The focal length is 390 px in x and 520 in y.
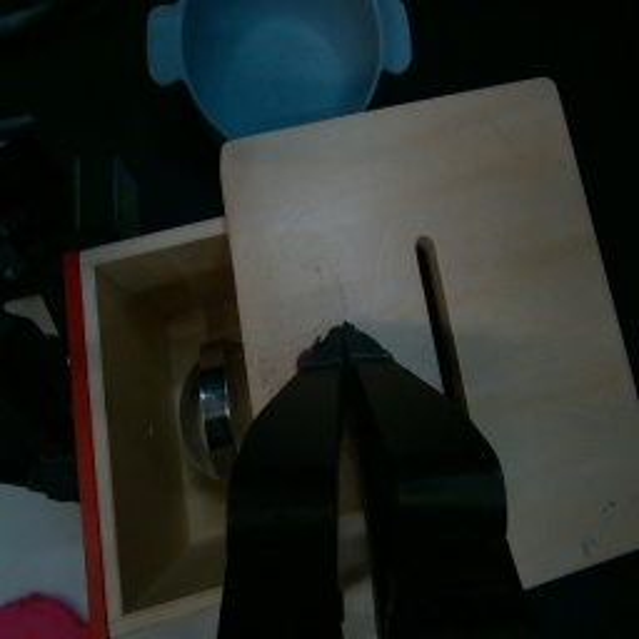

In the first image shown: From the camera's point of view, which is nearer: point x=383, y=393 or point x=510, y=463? point x=383, y=393
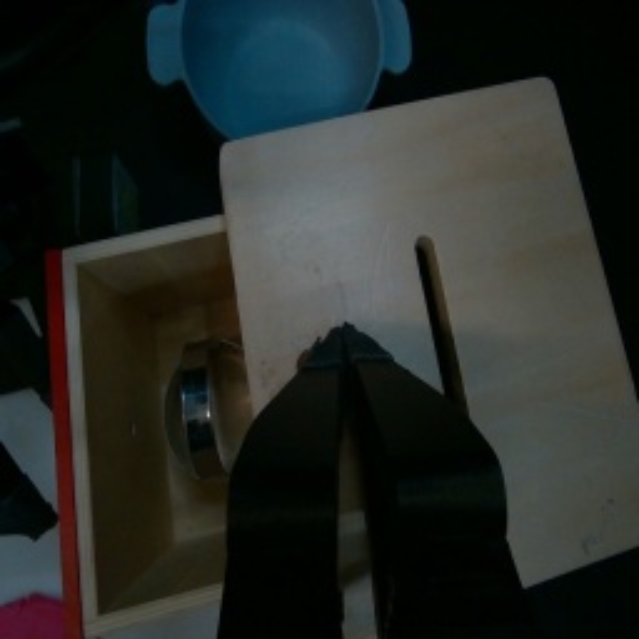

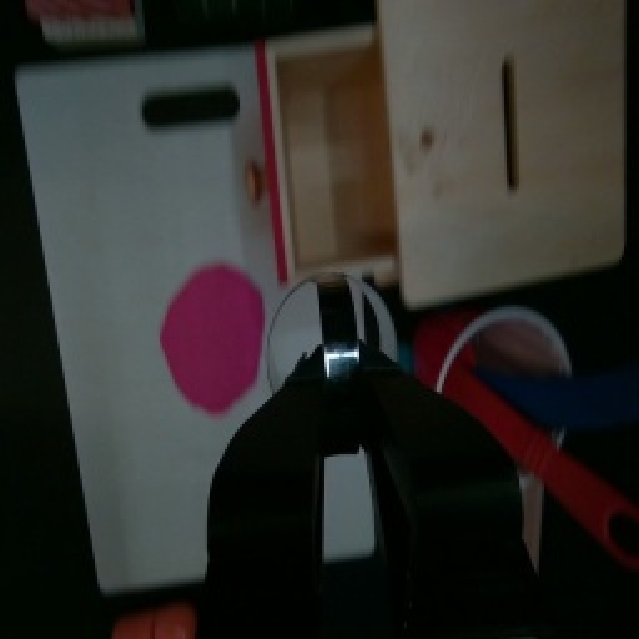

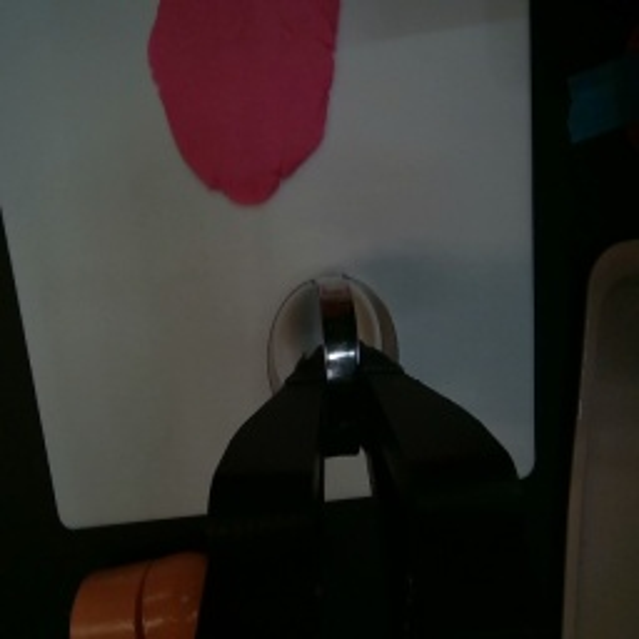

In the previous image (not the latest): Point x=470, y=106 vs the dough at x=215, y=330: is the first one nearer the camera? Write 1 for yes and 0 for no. 1
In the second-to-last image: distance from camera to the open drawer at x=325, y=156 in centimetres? 33.1
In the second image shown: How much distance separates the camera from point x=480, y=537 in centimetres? 7.1
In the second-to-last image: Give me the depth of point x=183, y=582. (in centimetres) 37.8
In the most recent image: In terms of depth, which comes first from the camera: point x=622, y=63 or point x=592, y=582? point x=622, y=63
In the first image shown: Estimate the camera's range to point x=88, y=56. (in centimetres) 24.4
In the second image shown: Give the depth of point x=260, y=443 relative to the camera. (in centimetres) 8.2
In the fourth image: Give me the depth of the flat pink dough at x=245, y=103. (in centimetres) 18.7
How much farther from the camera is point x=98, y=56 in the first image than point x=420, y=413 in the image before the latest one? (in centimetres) 15.4
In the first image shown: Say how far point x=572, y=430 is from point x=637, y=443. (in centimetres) 2.3
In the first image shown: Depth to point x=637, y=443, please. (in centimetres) 12.8
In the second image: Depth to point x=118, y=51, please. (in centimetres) 27.8
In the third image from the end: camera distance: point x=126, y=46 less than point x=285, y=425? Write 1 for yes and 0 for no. 0
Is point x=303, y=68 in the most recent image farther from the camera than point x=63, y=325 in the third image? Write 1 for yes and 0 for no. 0
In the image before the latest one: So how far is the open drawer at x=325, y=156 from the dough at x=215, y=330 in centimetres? 14.9
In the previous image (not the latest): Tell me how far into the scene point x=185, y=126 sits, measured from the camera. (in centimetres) 32.5
